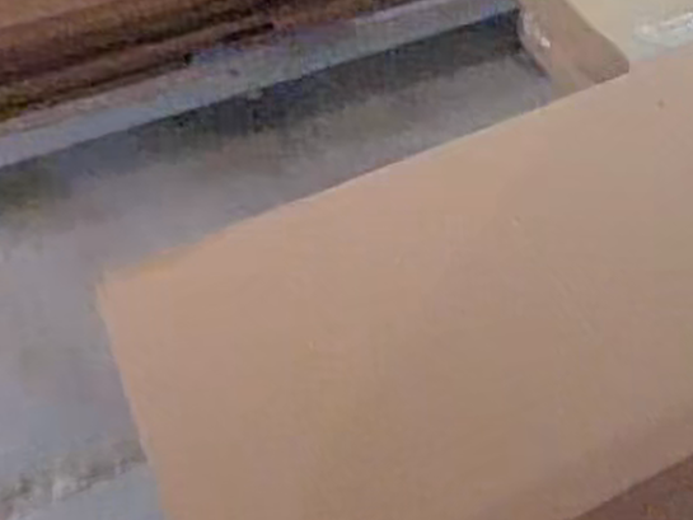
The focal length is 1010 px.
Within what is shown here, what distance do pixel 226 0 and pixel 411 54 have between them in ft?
1.183

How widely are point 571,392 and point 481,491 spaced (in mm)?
115

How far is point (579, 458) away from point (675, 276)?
21.2 centimetres

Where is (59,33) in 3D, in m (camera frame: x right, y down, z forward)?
(-0.504, -0.411, 2.031)

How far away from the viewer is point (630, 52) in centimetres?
92.4

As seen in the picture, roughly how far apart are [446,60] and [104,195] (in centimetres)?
75.3

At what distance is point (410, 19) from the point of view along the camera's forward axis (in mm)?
2005

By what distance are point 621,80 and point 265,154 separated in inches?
53.07

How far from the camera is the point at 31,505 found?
1711 mm

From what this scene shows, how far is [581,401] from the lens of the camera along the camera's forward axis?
2.391ft

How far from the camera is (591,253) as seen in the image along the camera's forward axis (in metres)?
0.848

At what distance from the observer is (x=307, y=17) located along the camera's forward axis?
2063 mm

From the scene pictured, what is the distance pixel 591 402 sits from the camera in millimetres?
727

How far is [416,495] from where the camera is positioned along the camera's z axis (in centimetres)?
67.3

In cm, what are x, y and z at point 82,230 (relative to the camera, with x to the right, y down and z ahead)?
(-50.9, -5.5, 219.5)

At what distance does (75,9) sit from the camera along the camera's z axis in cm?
201.8

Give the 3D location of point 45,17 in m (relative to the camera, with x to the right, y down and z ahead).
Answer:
(-0.521, -0.435, 2.007)
